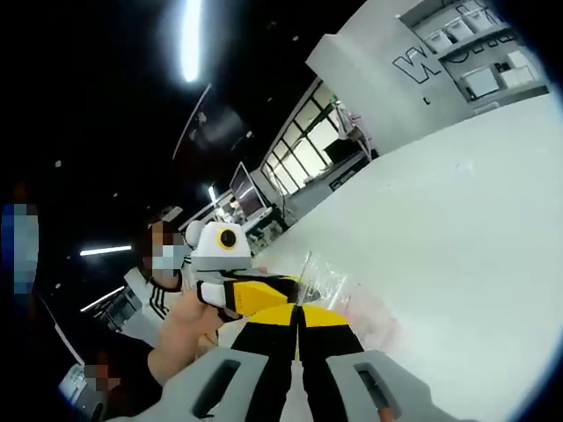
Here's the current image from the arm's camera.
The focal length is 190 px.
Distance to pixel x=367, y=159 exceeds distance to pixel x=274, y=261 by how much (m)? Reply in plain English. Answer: Around 2.01 meters deeper.
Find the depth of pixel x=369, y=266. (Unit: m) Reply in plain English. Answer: Roughly 0.26 meters.
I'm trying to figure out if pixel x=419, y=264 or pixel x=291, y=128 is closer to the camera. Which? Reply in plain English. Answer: That's pixel x=419, y=264.
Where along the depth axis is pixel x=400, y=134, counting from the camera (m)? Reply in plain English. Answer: Pixel x=400, y=134 sits about 2.09 meters away.
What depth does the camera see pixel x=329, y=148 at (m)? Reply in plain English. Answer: That's 3.68 meters.
